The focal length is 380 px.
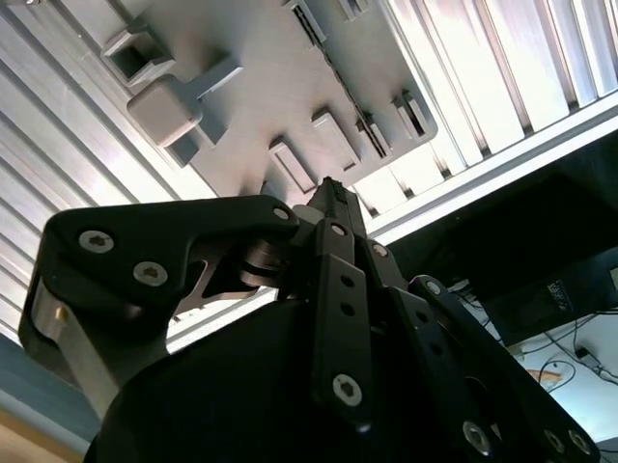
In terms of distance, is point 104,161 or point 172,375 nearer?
point 172,375

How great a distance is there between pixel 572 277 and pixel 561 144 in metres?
0.79

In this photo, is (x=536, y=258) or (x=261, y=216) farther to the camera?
(x=536, y=258)

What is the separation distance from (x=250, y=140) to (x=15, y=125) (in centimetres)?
22.1

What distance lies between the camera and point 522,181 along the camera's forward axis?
1235 millimetres

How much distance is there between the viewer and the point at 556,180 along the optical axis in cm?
115.5

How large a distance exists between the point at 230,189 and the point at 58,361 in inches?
11.74

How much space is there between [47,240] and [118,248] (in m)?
0.01

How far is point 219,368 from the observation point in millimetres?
68

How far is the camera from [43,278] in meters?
0.08

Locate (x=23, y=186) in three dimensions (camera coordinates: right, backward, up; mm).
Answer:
(-289, -384, 42)

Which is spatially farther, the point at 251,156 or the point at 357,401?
the point at 251,156

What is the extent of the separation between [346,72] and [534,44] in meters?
0.15

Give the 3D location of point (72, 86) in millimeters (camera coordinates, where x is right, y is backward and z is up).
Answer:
(-207, -333, 125)

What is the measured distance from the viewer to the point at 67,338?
0.254 feet

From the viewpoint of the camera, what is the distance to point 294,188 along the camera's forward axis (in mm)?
369

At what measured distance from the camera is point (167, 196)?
388 mm

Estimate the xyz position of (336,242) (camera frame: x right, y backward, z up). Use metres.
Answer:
(0.009, -0.115, -0.004)

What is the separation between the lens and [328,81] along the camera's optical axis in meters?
0.32

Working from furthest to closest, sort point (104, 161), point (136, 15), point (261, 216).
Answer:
point (104, 161), point (136, 15), point (261, 216)

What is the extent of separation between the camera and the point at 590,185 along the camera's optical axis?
118.7 centimetres

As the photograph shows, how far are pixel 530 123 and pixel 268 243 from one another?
0.33m

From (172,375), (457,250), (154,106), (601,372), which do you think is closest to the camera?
(172,375)
